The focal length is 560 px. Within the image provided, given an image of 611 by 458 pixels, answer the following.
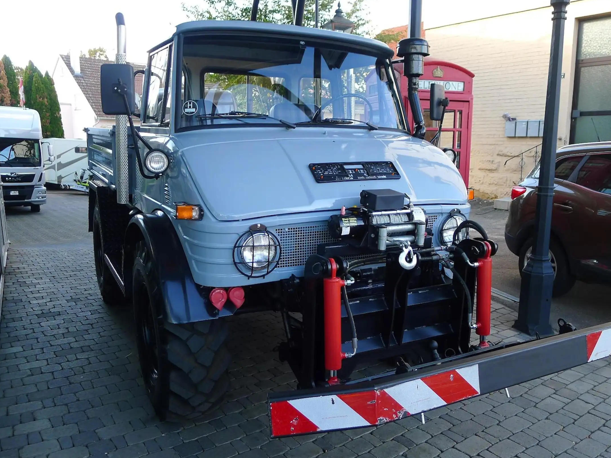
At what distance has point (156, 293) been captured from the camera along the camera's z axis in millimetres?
3384

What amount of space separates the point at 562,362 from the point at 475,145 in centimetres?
1222

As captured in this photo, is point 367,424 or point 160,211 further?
point 160,211

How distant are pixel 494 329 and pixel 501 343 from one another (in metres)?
2.29

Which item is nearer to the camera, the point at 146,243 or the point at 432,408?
the point at 432,408

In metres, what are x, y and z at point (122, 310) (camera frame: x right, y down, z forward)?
(-2.02, 0.90, 6.15)

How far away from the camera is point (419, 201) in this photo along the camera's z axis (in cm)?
351

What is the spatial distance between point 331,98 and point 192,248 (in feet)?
5.64

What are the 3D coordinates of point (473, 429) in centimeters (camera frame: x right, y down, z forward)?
(114, 136, 371)

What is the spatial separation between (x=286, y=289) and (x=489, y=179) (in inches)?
481

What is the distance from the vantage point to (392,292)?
3186 mm

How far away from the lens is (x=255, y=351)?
5048 millimetres

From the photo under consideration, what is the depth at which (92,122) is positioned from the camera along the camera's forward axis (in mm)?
35039

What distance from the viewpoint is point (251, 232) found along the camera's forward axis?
3085 mm

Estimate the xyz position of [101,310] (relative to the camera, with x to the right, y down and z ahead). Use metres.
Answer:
(-2.25, 0.91, 6.16)

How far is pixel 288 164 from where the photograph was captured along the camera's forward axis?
3411 mm

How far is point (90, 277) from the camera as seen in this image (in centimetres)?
769

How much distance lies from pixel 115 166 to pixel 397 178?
274 centimetres

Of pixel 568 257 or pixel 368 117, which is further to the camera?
pixel 568 257

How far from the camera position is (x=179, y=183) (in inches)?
136

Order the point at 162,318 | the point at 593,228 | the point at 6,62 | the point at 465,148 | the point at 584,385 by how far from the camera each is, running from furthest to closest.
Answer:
the point at 6,62 > the point at 465,148 > the point at 593,228 > the point at 584,385 > the point at 162,318

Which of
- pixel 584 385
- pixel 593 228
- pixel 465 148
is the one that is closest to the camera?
pixel 584 385

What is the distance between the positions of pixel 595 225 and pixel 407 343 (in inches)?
136
